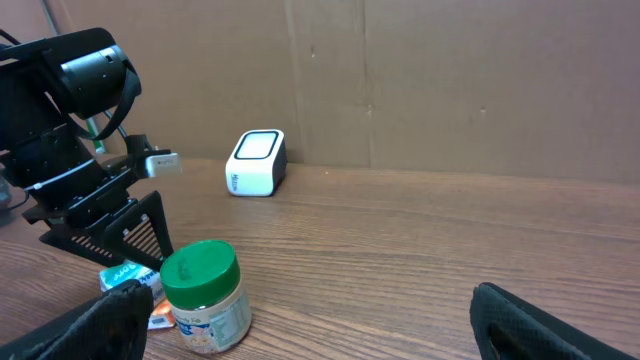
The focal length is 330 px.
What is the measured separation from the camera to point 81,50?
0.260 m

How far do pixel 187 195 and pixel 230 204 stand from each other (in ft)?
0.364

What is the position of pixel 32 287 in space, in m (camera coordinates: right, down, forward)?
(-0.364, 0.139, 0.411)

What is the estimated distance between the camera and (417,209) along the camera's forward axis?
1.601 ft

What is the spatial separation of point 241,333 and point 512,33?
0.532 metres

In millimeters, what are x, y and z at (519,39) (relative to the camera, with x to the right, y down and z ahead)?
(297, -204, 471)

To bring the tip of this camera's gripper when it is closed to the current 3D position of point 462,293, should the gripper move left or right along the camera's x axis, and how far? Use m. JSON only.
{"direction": "right", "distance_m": 0.149}

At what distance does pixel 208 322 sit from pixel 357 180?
38.9cm

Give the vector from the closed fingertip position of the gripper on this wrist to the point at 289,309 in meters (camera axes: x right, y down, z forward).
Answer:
(-0.028, 0.101, 0.240)

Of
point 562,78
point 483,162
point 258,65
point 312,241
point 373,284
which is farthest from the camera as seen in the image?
point 258,65

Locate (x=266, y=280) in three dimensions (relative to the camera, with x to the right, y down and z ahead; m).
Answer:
(-0.059, 0.120, 0.380)

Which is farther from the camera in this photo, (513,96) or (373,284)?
(513,96)

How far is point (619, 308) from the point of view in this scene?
0.971 feet

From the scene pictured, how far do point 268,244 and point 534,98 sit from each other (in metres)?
0.458

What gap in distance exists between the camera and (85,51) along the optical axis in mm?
262

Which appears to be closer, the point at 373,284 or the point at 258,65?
the point at 373,284

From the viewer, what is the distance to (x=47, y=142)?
261 mm

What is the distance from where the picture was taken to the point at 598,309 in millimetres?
297

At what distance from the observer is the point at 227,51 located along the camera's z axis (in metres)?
0.670

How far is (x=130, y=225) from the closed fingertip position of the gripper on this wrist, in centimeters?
25.6

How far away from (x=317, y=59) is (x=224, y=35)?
8.24 inches

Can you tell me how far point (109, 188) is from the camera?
28.4cm

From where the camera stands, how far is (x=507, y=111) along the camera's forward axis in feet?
1.696

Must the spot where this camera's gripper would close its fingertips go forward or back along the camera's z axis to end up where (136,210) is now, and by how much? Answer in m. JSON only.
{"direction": "forward", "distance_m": 0.200}

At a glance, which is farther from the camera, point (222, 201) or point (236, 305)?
point (222, 201)

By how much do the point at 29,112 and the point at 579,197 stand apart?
0.653m

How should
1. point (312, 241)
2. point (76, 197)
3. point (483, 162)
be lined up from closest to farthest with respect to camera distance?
point (76, 197)
point (312, 241)
point (483, 162)
